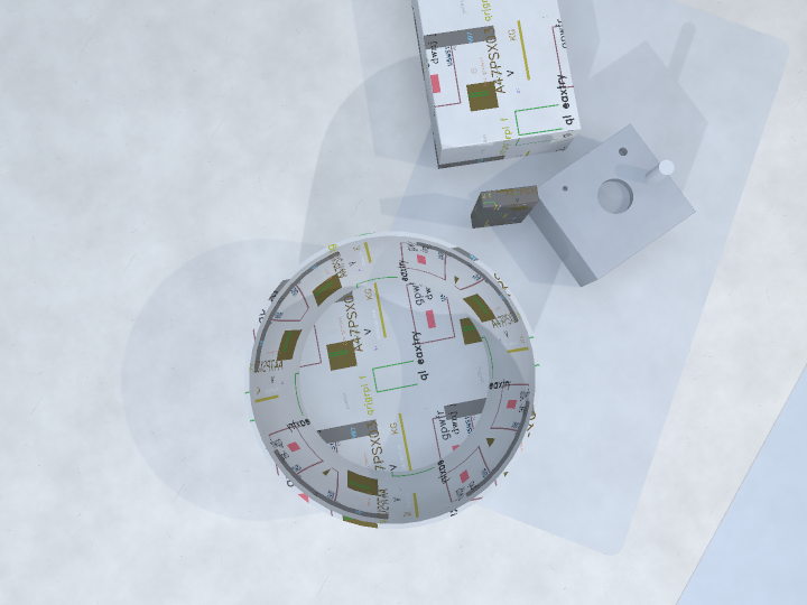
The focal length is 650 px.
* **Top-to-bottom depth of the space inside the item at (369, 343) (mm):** 113 mm
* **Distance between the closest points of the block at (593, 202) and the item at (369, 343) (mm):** 89 mm
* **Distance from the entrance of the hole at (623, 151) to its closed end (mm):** 10 mm
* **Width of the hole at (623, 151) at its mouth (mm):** 9 mm
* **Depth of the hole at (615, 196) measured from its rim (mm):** 9 mm
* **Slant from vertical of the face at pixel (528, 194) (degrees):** 90°
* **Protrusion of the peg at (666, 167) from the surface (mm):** 35 mm
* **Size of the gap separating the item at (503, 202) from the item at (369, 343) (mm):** 48 mm
